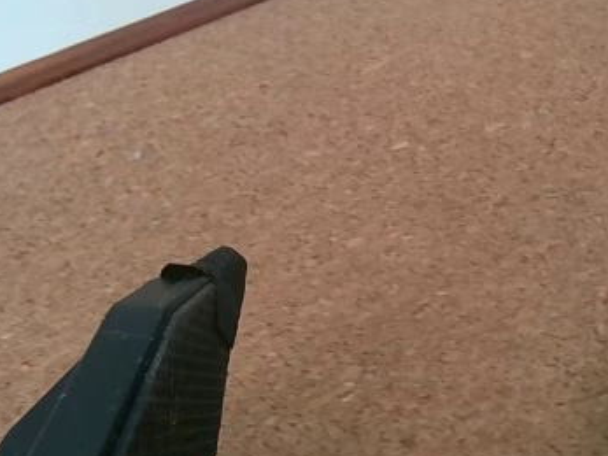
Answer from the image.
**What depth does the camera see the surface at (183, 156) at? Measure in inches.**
8.0

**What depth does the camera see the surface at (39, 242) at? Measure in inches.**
7.5

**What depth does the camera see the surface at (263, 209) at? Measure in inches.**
7.0

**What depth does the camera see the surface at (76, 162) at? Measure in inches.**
8.4

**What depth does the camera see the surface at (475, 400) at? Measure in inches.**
5.0

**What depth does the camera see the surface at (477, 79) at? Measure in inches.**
7.8

